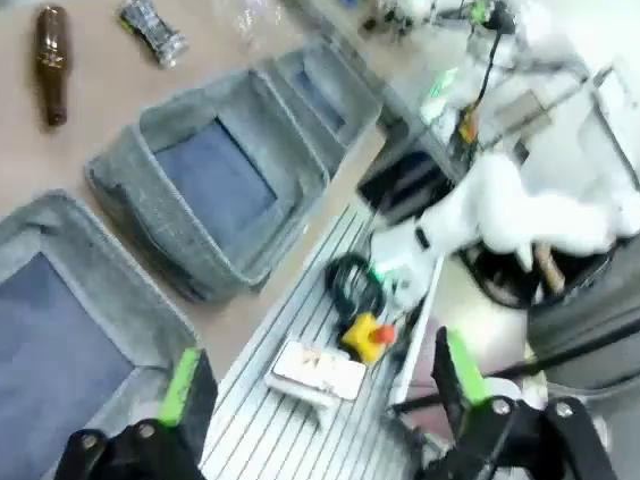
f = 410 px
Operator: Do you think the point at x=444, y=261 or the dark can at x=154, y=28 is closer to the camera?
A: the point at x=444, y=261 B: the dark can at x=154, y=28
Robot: B
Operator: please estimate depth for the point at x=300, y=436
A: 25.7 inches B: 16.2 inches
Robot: A
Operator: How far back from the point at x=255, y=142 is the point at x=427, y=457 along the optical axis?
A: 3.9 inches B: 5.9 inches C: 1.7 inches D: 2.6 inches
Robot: B
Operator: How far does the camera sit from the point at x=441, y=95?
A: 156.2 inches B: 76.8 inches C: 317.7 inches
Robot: B
